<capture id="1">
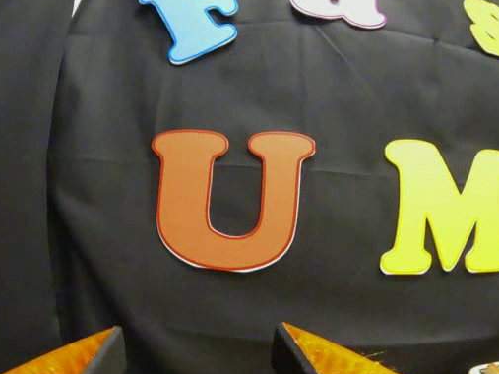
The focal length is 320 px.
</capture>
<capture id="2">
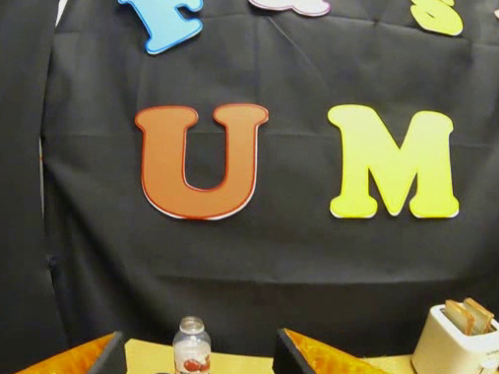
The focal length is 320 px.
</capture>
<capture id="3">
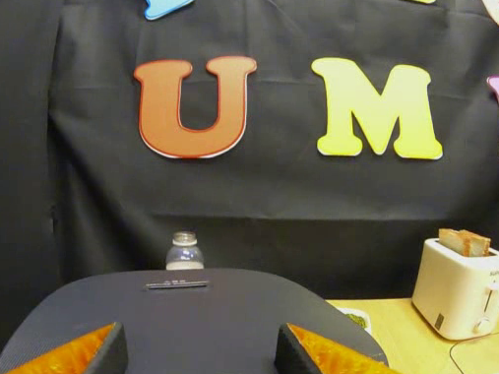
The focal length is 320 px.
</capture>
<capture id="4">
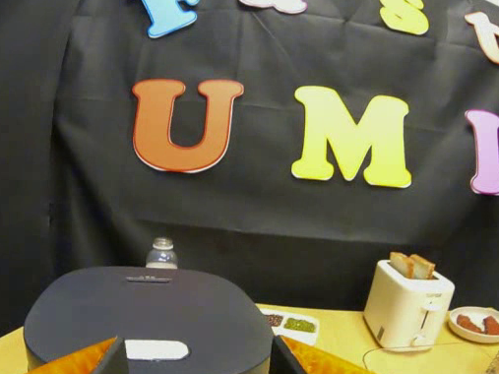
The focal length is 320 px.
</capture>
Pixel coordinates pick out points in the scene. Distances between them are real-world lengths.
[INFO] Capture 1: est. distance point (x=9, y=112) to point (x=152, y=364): 70.2 cm
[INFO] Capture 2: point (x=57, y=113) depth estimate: 69.7 cm
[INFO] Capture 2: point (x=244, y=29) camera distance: 72.9 cm
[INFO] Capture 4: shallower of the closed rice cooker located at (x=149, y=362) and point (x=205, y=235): the closed rice cooker located at (x=149, y=362)
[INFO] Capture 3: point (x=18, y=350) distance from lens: 11.4 cm
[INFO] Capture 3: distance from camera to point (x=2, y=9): 50.7 cm
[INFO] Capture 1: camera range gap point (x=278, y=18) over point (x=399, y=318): 10.7 cm
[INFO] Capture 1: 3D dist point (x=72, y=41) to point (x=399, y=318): 105.5 cm
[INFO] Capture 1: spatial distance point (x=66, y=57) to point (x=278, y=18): 52.3 cm
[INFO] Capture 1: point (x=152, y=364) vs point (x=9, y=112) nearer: point (x=9, y=112)
